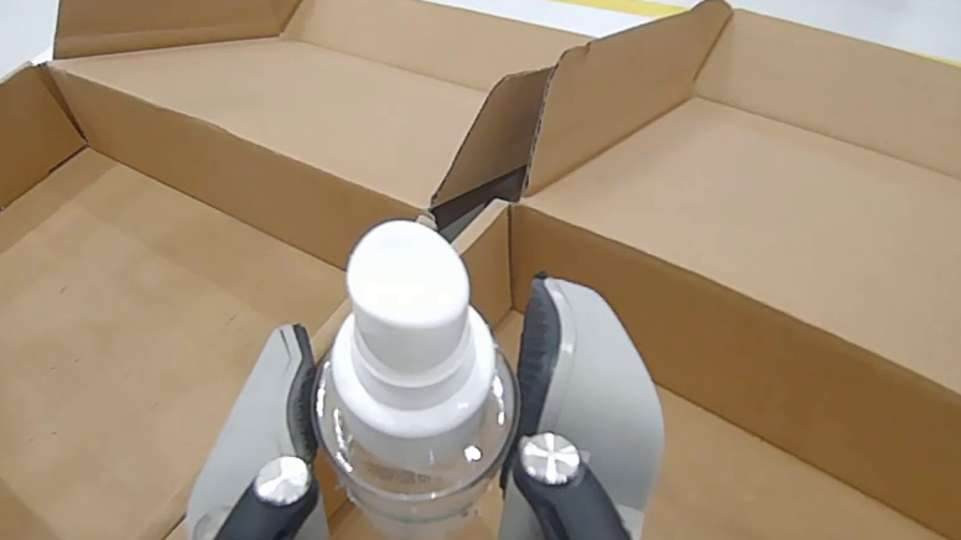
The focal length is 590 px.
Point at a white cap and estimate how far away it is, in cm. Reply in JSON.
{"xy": [415, 354], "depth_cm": 8.5}
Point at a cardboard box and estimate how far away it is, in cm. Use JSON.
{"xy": [938, 318], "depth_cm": 19.3}
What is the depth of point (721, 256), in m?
0.212
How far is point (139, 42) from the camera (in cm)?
41.0
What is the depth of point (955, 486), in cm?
18.6
